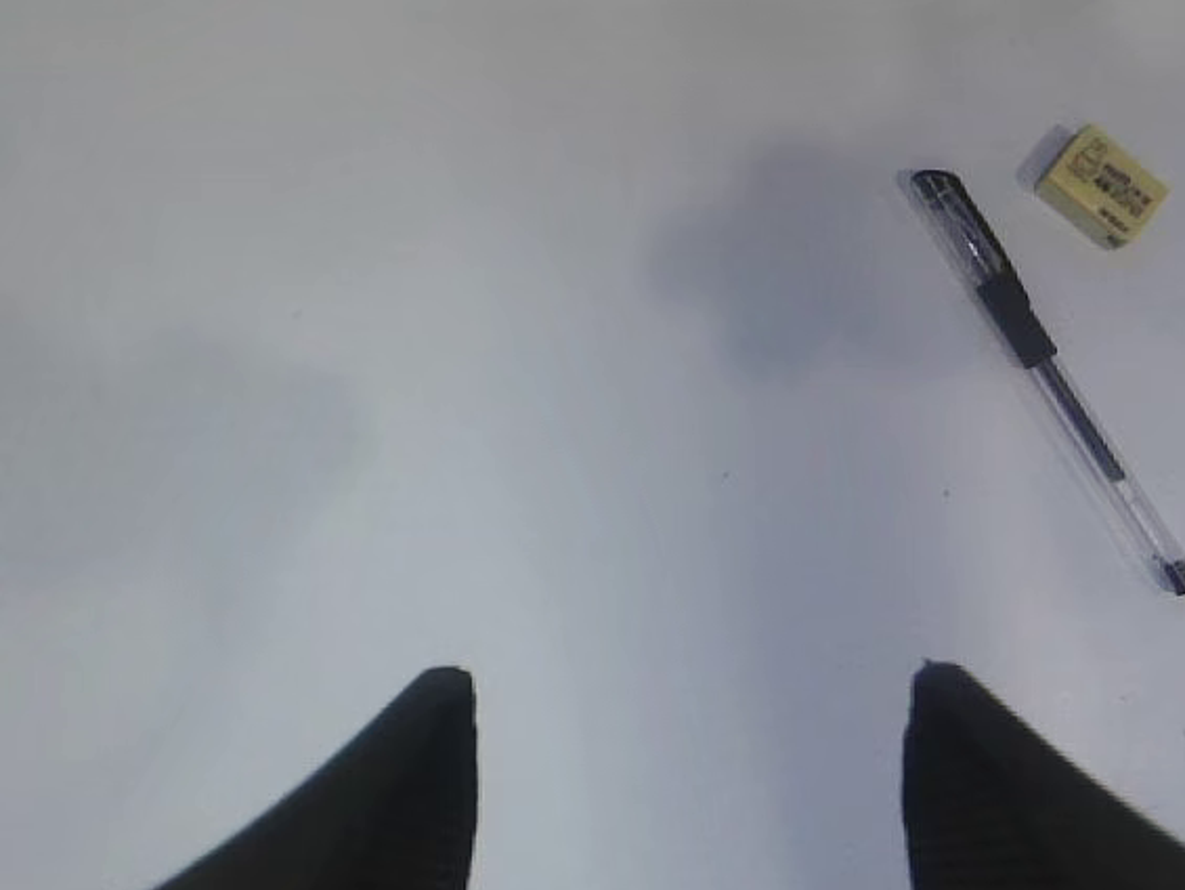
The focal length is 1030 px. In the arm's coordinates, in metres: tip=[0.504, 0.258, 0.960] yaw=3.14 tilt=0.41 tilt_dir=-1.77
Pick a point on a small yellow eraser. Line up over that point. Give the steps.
Small yellow eraser: pixel (1097, 183)
Where the gripper would land: (628, 599)
Error right in the picture ≈ 0.140 m
Error up in the picture ≈ 0.124 m
Picture right, in the arm's axes = (cos(yaw), sin(yaw)) = (cos(3.14), sin(3.14)) = (-1.000, 0.002)
Picture up, in the arm's axes = (-sin(yaw), cos(yaw)) = (-0.002, -1.000)
Move = error right × picture right + error up × picture up = 0.140 × (-1.000, 0.002) + 0.124 × (-0.002, -1.000) = (-0.140, -0.124) m
Target = tip + move = (0.504, 0.258) + (-0.140, -0.124) = (0.364, 0.134) m
Distance to move = √((-0.140)² + (-0.124)²) = 0.187 m
Lined up before the move (within 0.02 m)? 0.187 ≥ 0.02, so no
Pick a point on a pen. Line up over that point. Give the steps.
Pen: pixel (961, 229)
Where the gripper would land: (628, 599)
Error right in the picture ≈ 0.100 m
Error up in the picture ≈ 0.111 m
Picture right, in the arm's axes = (cos(yaw), sin(yaw)) = (cos(3.14), sin(3.14)) = (-1.000, 0.002)
Picture up, in the arm's axes = (-sin(yaw), cos(yaw)) = (-0.002, -1.000)
Move = error right × picture right + error up × picture up = 0.100 × (-1.000, 0.002) + 0.111 × (-0.002, -1.000) = (-0.100, -0.111) m
Target = tip + move = (0.504, 0.258) + (-0.100, -0.111) = (0.404, 0.147) m
Distance to move = √((-0.100)² + (-0.111)²) = 0.149 m
Lined up before the move (within 0.02 m)? 0.149 ≥ 0.02, so no
